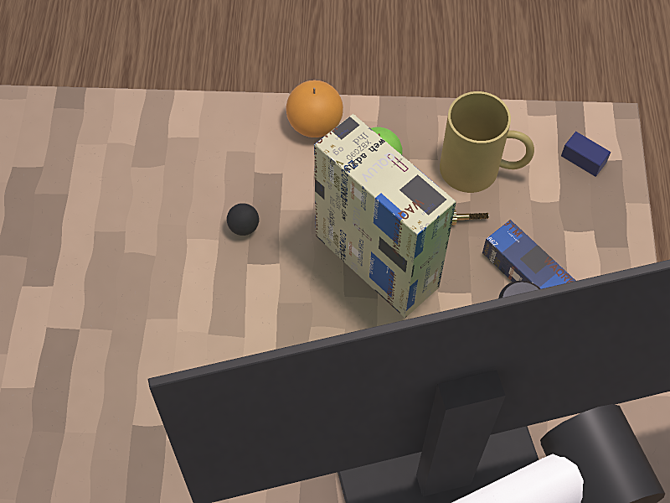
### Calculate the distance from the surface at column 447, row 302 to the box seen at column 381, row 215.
Looks like 20 cm.

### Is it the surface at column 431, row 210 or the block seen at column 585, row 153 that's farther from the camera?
the block seen at column 585, row 153

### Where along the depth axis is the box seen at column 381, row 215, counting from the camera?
Approximately 118 cm.

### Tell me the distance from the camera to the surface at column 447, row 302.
Roughly 134 cm from the viewpoint.

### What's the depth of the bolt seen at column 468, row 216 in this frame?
Roughly 138 cm.

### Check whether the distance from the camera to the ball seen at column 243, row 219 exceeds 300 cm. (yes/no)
no

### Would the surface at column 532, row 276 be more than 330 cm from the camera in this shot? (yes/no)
no

